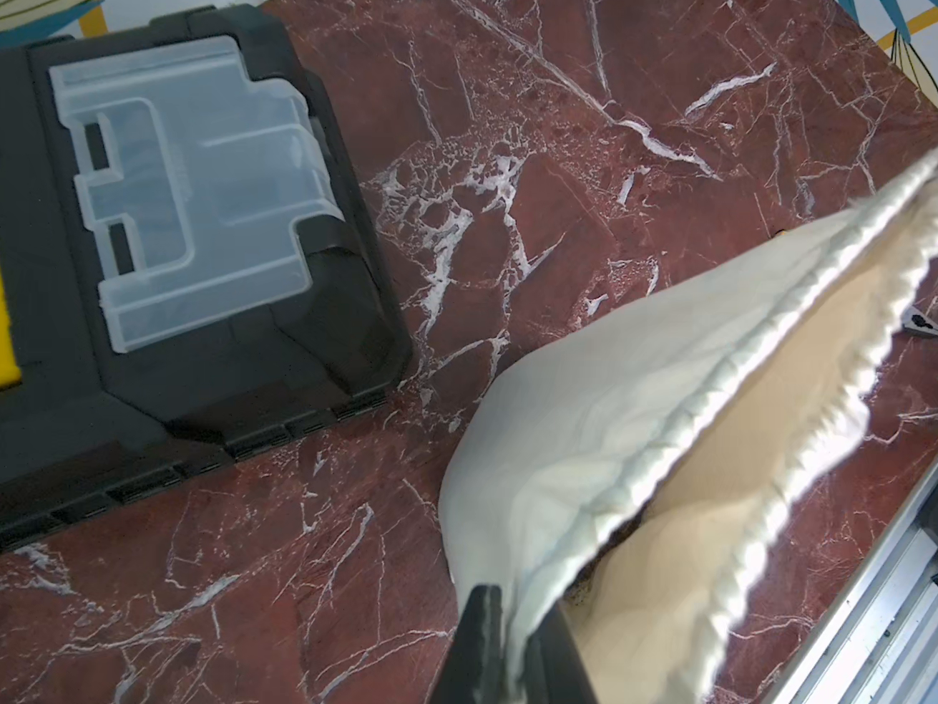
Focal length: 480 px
### Is the toolbox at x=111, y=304 right of the gripper or left of it?
left

### Going 6.8 cm along the direction the fingers point: short of the toolbox still? (yes/no)
yes

